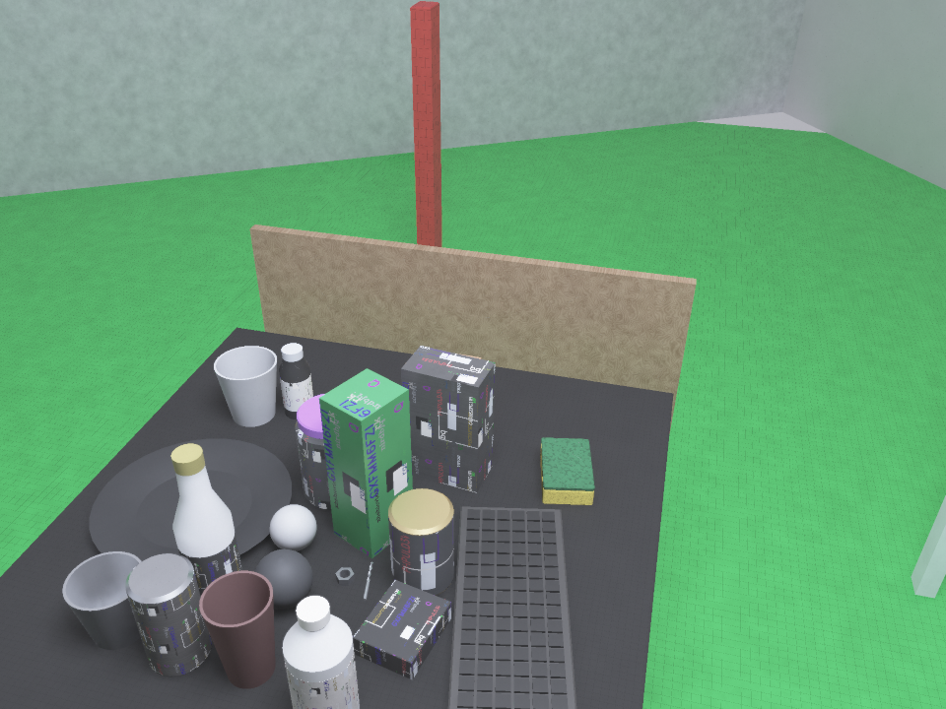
What's the overall length of the cup at pixel column 246, row 639?
[a] 0.121 m [b] 0.076 m
[a]

Edge to edge, how wide is the cup at pixel column 246, row 639?
[a] 0.062 m [b] 0.181 m [c] 0.036 m [d] 0.106 m
[a]

Out of the bottle at pixel column 202, row 520 and the box at pixel column 450, row 417, which is closer in?
[a] the bottle [b] the box
[a]

